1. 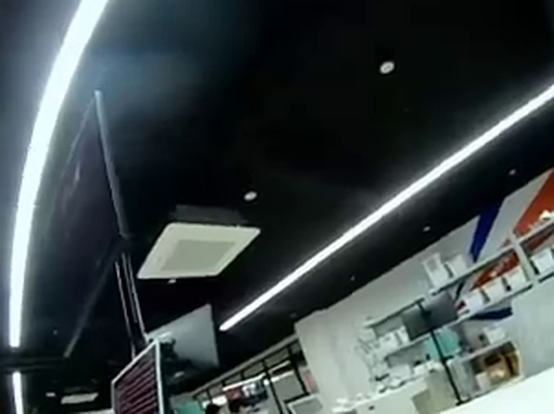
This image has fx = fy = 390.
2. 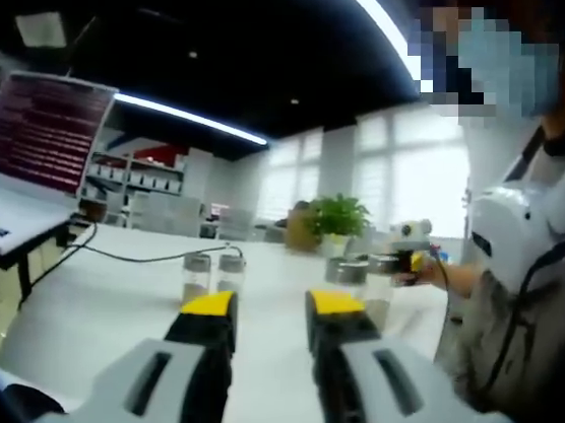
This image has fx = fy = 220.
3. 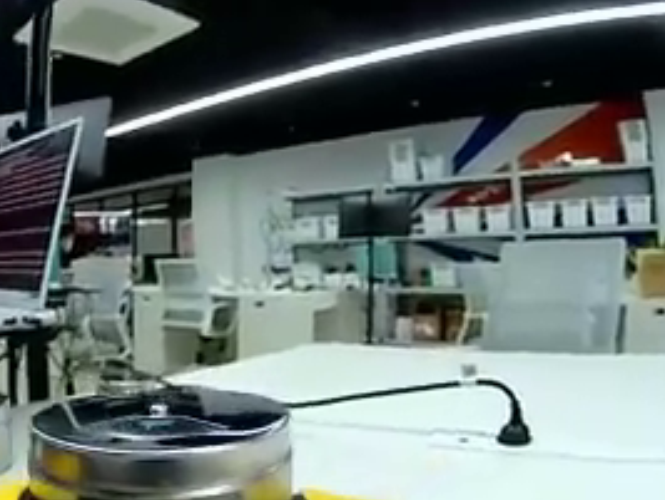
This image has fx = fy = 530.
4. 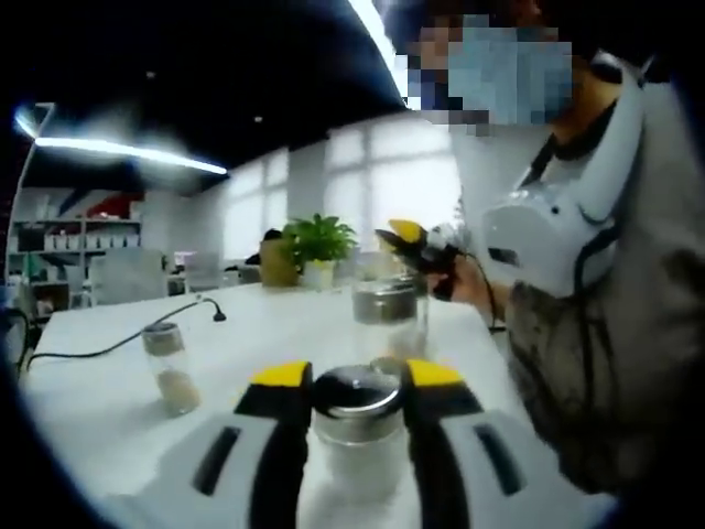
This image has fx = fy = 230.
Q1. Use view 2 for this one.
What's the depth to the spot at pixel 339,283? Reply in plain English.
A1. From where the picture was taken, the spot at pixel 339,283 is about 0.23 meters away.

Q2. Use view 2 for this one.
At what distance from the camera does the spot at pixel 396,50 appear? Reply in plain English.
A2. The distance between the camera and the spot at pixel 396,50 comes out to 1.35 meters.

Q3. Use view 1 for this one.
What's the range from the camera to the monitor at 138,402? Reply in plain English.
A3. The camera sees the monitor at 138,402 at a depth of 0.67 meters.

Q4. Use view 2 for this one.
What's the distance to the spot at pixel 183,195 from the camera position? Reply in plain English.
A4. Along the camera's viewing axis, the spot at pixel 183,195 is 4.87 meters out.

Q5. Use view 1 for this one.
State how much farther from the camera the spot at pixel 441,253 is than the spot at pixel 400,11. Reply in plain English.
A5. How much farther the spot at pixel 441,253 is than the spot at pixel 400,11 from the camera: 3.08 meters.

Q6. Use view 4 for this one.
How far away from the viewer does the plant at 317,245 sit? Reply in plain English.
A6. The photo places the plant at 317,245 at a depth of 1.08 meters.

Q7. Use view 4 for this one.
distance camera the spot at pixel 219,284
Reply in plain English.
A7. The distance between the camera and the spot at pixel 219,284 comes out to 2.47 meters.

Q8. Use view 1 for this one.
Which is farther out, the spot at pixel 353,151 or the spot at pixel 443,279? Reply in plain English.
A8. In terms of distance to the camera, between the spot at pixel 353,151 and the spot at pixel 443,279 the larger belongs to the spot at pixel 443,279.

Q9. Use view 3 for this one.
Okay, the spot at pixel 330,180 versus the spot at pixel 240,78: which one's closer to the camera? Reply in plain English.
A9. Between the spot at pixel 330,180 and the spot at pixel 240,78, the lens is nearest to the spot at pixel 240,78.

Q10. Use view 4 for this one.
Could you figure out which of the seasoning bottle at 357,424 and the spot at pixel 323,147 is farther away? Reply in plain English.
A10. Between the seasoning bottle at 357,424 and the spot at pixel 323,147, the more distant from the lens is the spot at pixel 323,147.

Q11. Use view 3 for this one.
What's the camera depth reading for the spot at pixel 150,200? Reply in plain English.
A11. Measured from the camera, the spot at pixel 150,200 is 5.61 meters away.

